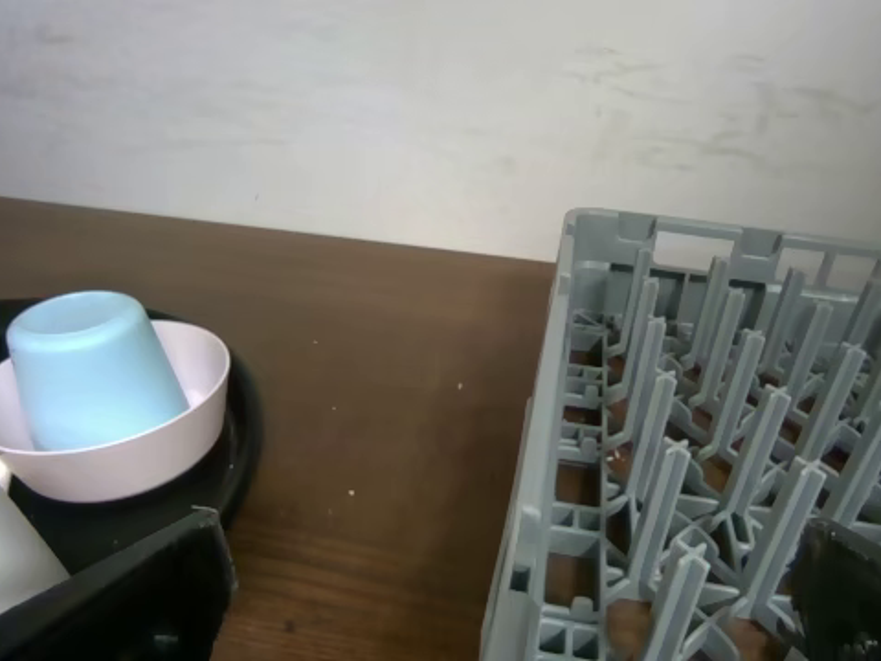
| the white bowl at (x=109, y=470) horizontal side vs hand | left |
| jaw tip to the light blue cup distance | 27 cm |
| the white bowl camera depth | 28 cm |
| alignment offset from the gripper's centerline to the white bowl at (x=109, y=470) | 19 cm left, 11 cm down |
